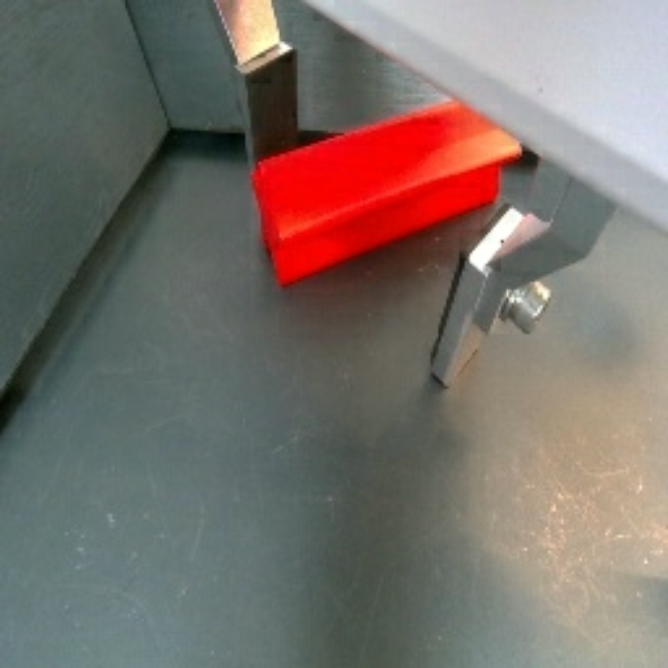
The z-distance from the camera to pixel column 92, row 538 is 0.106 metres.
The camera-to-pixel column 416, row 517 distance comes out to 0.108 metres.
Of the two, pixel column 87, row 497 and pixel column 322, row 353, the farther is pixel column 322, row 353.
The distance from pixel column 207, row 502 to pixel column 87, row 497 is 0.034 metres.
